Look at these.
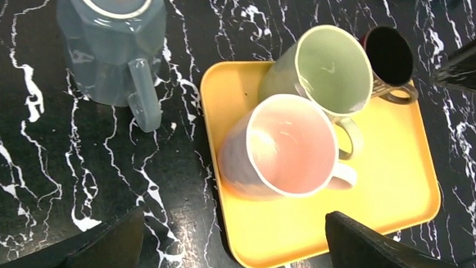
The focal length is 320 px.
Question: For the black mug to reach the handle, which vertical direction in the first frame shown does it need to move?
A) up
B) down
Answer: B

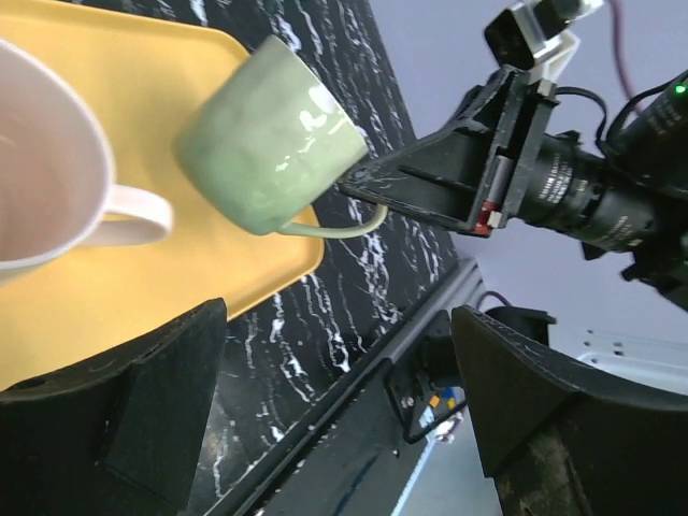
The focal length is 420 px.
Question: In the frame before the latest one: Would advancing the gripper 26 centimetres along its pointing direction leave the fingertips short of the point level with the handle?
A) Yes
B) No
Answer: B

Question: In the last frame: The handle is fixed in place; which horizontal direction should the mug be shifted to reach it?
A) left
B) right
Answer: A

